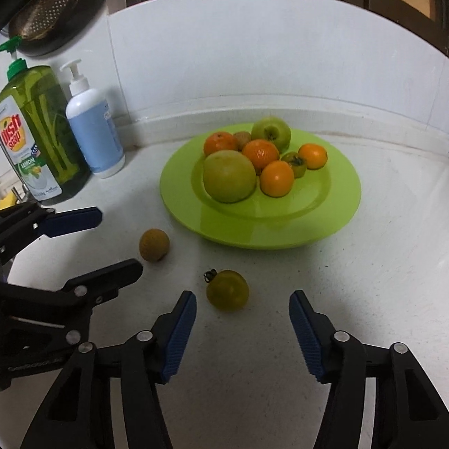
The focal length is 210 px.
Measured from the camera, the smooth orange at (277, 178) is 20 cm away.
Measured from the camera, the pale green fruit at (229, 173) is 18 cm away.
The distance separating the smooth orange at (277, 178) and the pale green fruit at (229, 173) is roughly 5 cm.
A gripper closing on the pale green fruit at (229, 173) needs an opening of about 5 cm.
